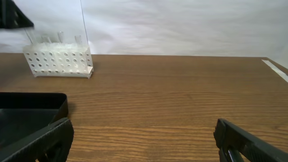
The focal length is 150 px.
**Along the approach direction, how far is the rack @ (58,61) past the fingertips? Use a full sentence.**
The approach depth from the fingertips to the rack @ (58,61) is about 316 mm.

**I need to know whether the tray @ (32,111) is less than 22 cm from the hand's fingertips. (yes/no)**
No.

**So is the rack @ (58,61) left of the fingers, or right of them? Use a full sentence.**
To line up with the rack @ (58,61), the gripper must shift left.

